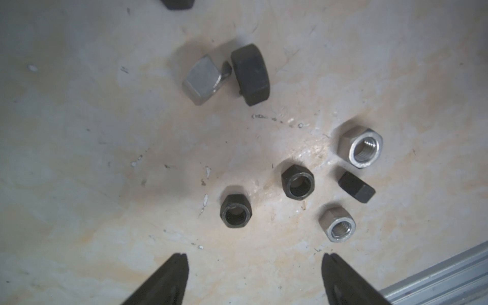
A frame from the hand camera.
To push the silvery nut at x=202, y=81 toward the loose nuts at x=356, y=186, should I put my hand on the left or right side of the silvery nut at x=202, y=81, as seen from the camera?
Options: left | right
left
If I tell the robot to shift its gripper leftward in the camera frame, will that help it reach the loose nuts at x=356, y=186?
Options: yes | no
no
Suppose a sound pulse were emitted from the camera. Which would it hit sooner, the loose nuts at x=356, y=186 or the silvery nut at x=202, y=81?
Options: the loose nuts | the silvery nut
the silvery nut
Scrolling through this picture from its lower end, which of the silvery nut at x=202, y=81 or the loose nuts at x=356, y=186 do you come across first?
Options: the loose nuts | the silvery nut
the loose nuts
